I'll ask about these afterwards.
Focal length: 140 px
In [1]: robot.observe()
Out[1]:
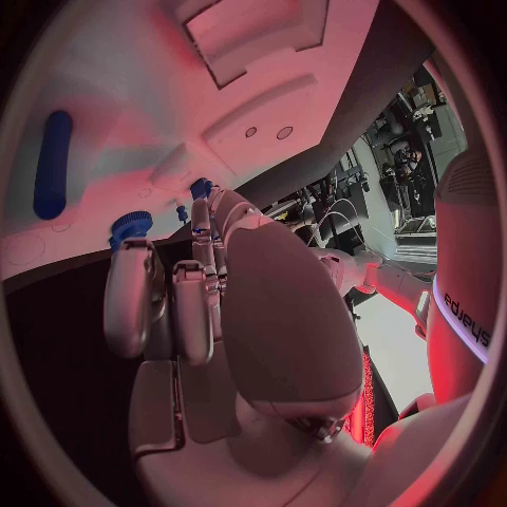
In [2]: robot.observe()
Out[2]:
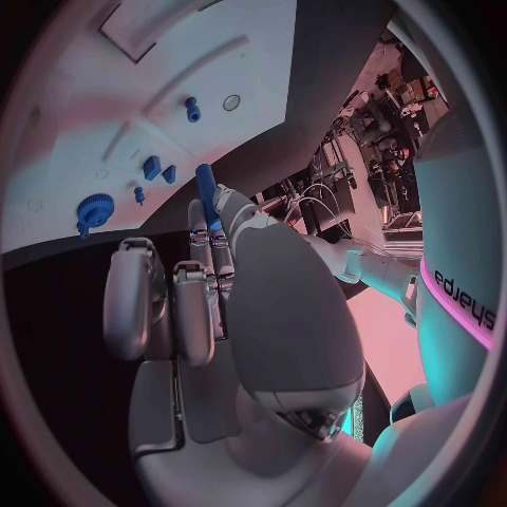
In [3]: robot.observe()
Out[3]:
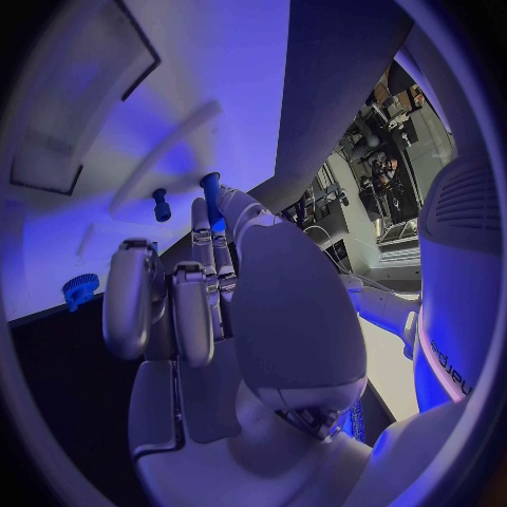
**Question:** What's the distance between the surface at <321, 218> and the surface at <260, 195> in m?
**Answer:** 1.332

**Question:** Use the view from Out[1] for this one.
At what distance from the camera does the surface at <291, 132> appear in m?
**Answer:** 0.150

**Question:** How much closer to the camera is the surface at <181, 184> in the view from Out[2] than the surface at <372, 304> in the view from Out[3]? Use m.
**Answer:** 0.093

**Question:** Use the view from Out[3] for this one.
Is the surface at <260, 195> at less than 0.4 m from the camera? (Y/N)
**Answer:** Y

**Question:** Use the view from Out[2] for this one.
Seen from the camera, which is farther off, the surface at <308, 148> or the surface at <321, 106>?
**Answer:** surface at <308, 148>

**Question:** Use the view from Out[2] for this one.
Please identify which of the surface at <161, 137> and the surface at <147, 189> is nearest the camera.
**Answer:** surface at <161, 137>

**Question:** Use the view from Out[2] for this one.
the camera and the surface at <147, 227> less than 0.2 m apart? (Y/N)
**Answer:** N

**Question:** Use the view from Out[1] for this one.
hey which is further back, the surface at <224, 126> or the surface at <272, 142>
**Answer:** surface at <272, 142>

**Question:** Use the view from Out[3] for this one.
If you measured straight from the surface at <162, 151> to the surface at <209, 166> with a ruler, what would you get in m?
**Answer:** 0.046

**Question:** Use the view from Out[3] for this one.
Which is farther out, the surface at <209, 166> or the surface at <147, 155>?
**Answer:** surface at <209, 166>

